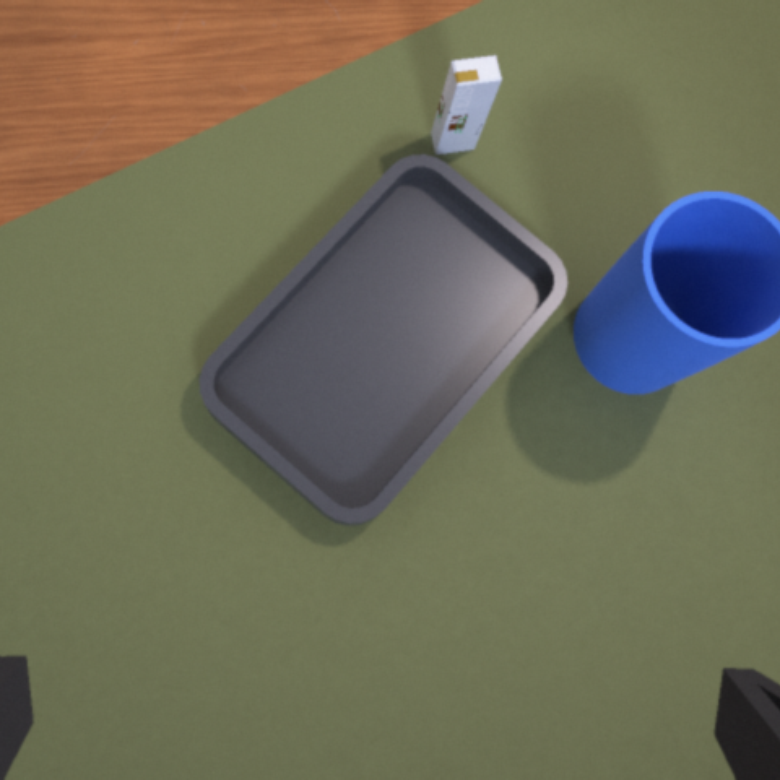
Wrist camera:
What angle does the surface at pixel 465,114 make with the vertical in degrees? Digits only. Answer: 0
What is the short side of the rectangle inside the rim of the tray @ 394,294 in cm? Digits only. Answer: 7.2
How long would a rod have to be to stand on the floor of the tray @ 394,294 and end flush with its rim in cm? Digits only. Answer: 1.1
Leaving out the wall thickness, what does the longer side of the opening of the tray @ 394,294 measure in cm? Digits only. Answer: 11.9
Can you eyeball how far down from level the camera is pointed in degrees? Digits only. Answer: 76
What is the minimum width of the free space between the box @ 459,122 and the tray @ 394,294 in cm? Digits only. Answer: 0.9
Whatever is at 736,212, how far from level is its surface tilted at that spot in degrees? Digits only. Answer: 89
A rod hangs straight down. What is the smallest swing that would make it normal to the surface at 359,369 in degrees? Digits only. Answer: 0
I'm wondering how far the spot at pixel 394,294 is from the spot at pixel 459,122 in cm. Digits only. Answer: 6.8
